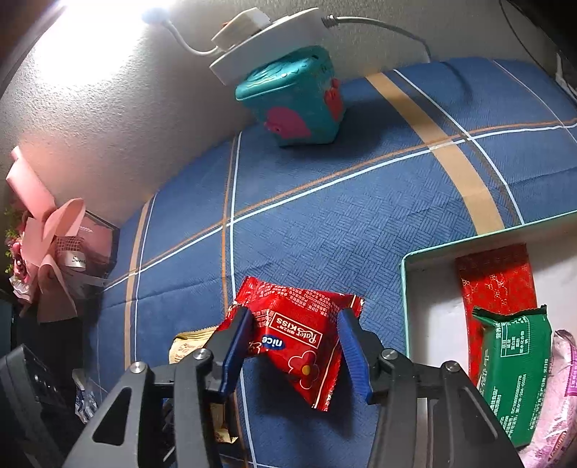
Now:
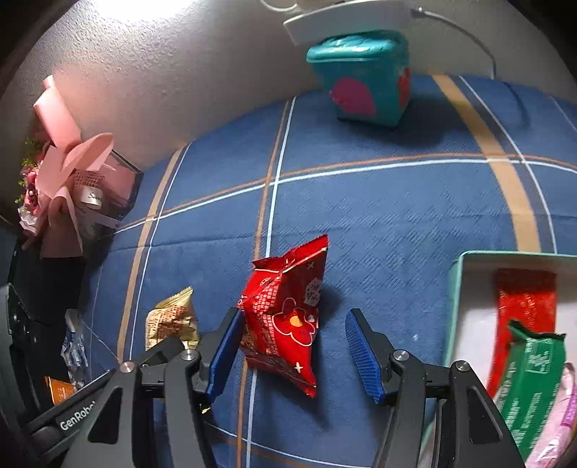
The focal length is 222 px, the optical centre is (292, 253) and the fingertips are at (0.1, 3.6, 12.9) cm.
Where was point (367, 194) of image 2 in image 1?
[313, 216]
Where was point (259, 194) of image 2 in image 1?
[219, 236]
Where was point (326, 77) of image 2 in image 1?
[258, 110]
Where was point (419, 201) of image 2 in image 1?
[363, 211]
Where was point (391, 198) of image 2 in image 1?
[335, 215]
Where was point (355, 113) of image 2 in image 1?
[291, 138]
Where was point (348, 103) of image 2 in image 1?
[283, 130]
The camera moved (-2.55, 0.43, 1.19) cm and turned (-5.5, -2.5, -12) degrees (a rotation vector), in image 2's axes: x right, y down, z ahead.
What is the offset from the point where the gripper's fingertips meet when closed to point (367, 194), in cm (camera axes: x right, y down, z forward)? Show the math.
Same point in image 1: (313, 216)
Lens distortion: too large to triangulate
Depth by eye ~ 15.6 cm
Right of the camera ~ 5.7 cm
Down from the camera ~ -4.5 cm
From the fingertips = (right, down, depth) - fingertips = (5.7, -4.5, 15.6) - (0.1, 3.6, 12.9) = (5.6, -8.1, 2.7) cm
Would closing now pinch that exact spot? no
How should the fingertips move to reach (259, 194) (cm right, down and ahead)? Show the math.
Same point in image 1: (219, 236)
Lens distortion: too large to triangulate
Depth by eye ~ 20.1 cm
Right of the camera ~ -3.0 cm
Down from the camera ~ -5.6 cm
From the fingertips = (right, down, depth) - fingertips = (-3.0, -5.6, 20.1) - (0.1, 3.6, 12.9) = (-3.1, -9.2, 7.2) cm
Would closing now pinch that exact spot? no
